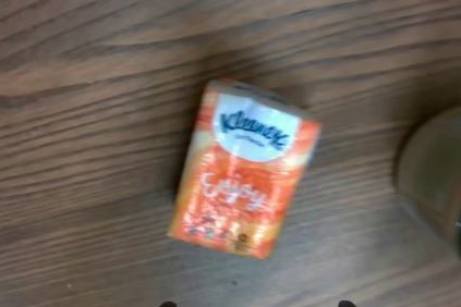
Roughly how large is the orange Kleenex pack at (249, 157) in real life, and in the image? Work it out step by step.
Physical size ≈ 7.8 cm
Edge pixels: (225, 251), (267, 92)
Apparent size = √((267 - 225)² + (251 - 92)²) = 164 px
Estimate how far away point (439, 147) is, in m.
0.155
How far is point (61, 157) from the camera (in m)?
0.177
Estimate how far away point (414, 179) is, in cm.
16.7
